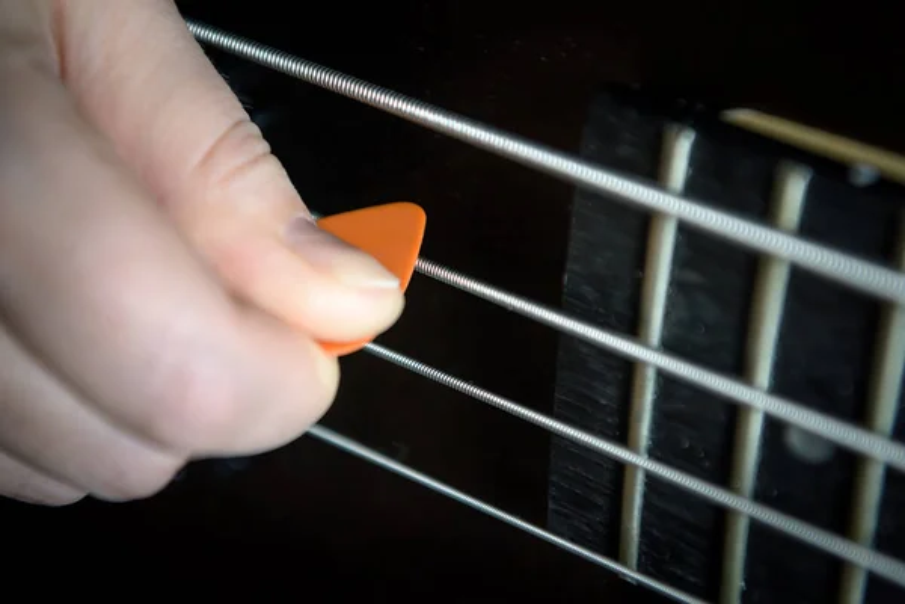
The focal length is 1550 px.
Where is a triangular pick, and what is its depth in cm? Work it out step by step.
Pixel: (382, 243)
Endpoints: (340, 355), (395, 203)
Apparent span = √((395 − 340)² + (355 − 203)²) = 162 px
Physical span ≈ 2.5 cm
Distance from the camera = focal length × physical span ÷ apparent span = 1550 × 2.5 ÷ 162 = 23.9 cm
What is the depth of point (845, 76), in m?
0.211
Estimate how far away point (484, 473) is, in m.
0.301
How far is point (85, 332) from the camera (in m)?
0.210
